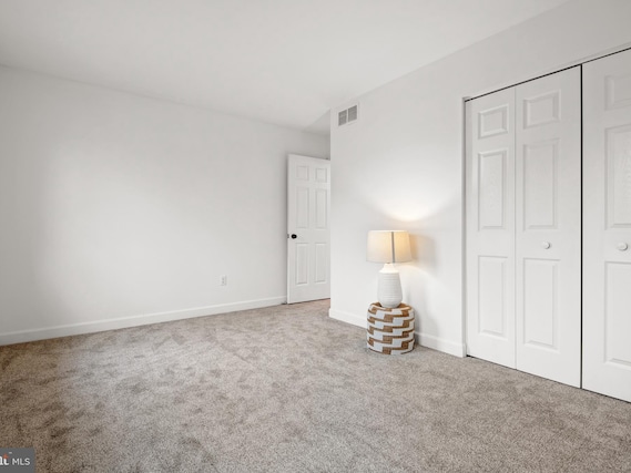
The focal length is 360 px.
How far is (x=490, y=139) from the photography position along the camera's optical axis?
2741 mm

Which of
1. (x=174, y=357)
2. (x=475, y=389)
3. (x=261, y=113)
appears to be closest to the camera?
(x=475, y=389)

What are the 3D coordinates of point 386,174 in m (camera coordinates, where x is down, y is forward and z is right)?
(-0.60, 3.52, 0.69)

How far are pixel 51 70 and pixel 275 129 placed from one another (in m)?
2.45

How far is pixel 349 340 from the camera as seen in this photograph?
3274 millimetres

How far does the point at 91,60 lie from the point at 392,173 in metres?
2.81

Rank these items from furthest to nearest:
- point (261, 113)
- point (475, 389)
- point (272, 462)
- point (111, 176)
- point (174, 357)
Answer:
1. point (261, 113)
2. point (111, 176)
3. point (174, 357)
4. point (475, 389)
5. point (272, 462)

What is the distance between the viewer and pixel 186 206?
163 inches

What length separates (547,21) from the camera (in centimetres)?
238

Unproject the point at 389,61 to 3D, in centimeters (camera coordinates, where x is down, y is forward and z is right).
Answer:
(-150, 309, 63)

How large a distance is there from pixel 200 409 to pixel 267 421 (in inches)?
16.2

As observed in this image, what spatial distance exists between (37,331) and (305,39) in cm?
347

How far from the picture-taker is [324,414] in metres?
1.94

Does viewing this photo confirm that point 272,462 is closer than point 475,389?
Yes

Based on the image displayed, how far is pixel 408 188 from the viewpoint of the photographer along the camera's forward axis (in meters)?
3.31

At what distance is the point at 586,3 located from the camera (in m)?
2.21

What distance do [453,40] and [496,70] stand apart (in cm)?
40

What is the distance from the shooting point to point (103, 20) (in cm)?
250

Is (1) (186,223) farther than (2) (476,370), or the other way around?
(1) (186,223)

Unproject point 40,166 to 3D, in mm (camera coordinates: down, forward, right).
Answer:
(-643, 3311, -2532)

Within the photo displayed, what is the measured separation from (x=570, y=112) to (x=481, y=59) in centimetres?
79

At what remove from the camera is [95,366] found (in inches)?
104

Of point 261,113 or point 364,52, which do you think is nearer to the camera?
point 364,52
